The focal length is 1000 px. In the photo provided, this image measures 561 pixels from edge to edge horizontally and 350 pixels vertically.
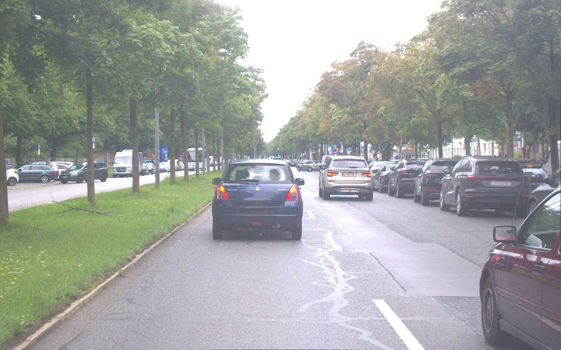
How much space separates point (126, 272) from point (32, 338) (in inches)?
180

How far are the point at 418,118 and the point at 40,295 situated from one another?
4473cm

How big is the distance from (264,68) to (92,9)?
25.3 m

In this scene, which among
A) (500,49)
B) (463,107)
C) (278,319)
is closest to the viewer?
(278,319)

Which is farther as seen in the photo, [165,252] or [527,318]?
[165,252]

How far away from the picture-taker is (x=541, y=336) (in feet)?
22.2

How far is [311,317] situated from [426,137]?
4509cm

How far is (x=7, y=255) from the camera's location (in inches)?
517

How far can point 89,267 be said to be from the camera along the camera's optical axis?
1173 cm

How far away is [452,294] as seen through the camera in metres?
11.3

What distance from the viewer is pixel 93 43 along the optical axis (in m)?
19.5

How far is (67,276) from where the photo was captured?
11.1 meters

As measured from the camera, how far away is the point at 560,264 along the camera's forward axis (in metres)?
6.52

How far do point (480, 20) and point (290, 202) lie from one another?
1114 centimetres

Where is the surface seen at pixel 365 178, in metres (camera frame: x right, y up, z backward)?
(3.12, -0.23, -35.86)

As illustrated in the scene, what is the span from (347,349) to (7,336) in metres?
2.67

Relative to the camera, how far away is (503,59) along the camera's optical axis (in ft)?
83.4

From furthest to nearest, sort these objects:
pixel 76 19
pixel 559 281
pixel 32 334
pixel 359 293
1. pixel 76 19
2. pixel 359 293
3. pixel 32 334
4. pixel 559 281

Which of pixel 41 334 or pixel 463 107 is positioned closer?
pixel 41 334

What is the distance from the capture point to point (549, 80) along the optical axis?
28.0m

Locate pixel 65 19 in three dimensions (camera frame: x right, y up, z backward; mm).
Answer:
(-4198, 2975, -19705)

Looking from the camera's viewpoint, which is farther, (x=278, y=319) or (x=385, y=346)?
(x=278, y=319)

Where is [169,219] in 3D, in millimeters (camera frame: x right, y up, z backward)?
(-2303, -1006, -21069)
